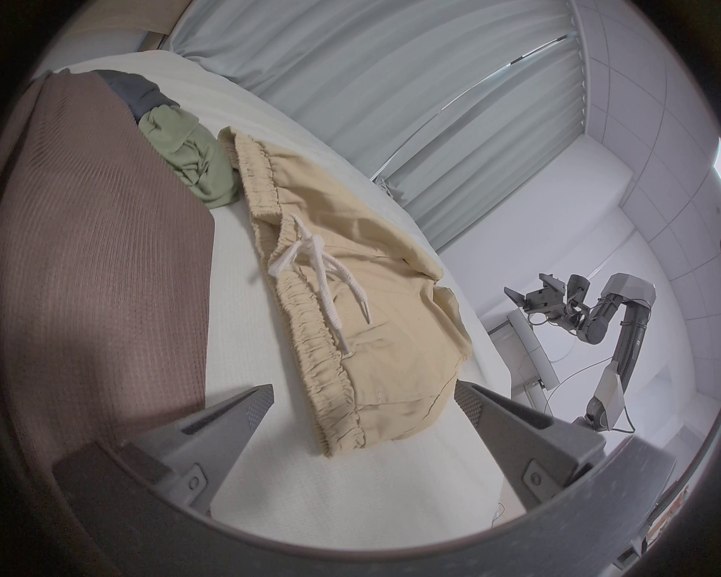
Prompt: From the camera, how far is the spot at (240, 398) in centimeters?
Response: 6.8 cm

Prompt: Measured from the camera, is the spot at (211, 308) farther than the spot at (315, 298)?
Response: no

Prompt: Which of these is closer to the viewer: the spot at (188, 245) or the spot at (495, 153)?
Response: the spot at (188, 245)

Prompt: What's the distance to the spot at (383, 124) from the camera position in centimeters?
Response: 94.0 cm

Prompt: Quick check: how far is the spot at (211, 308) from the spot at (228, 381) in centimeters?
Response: 4.5 cm

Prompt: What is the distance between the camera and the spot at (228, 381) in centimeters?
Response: 8.8 cm

